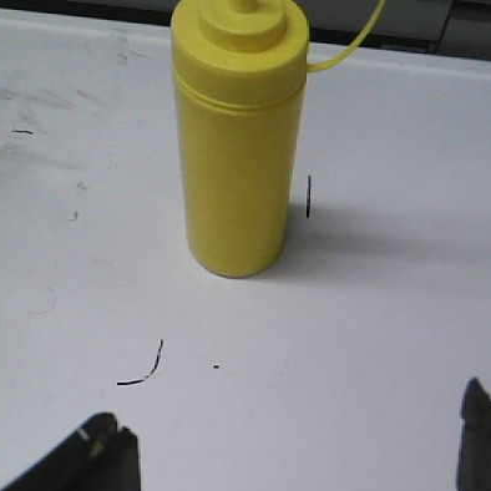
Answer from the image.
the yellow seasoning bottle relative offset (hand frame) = 2.2 centimeters left; 7.2 centimeters up; 17.6 centimeters forward.
